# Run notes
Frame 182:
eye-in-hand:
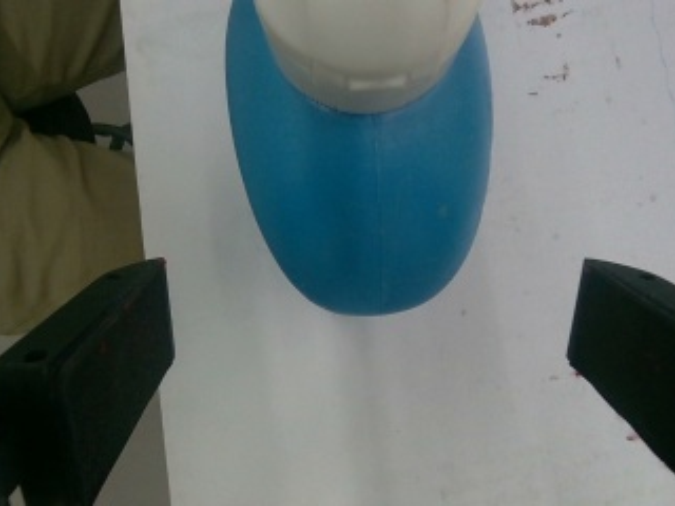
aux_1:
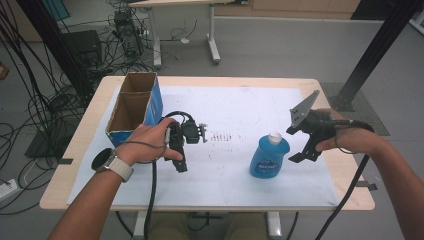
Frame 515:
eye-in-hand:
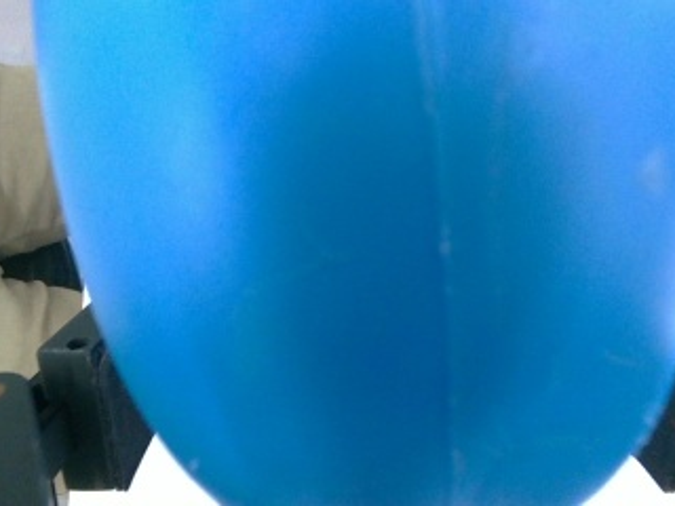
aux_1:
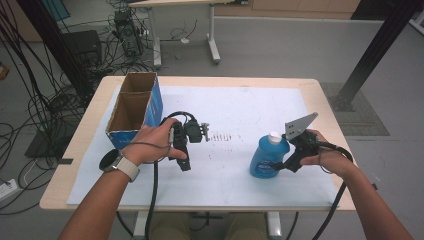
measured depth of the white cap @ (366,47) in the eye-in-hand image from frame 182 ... 0.06 m.
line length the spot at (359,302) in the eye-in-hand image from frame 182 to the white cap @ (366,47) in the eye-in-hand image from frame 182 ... 0.05 m.
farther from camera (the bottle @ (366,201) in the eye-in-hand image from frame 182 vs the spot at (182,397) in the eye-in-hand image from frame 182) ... The spot at (182,397) in the eye-in-hand image from frame 182.
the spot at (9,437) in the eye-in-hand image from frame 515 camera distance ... 0.05 m.
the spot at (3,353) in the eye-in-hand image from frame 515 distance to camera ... 0.29 m.
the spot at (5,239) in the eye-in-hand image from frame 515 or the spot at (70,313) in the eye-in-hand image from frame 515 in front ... The spot at (70,313) in the eye-in-hand image from frame 515.
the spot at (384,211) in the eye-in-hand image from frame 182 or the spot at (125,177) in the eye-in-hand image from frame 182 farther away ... The spot at (125,177) in the eye-in-hand image from frame 182.
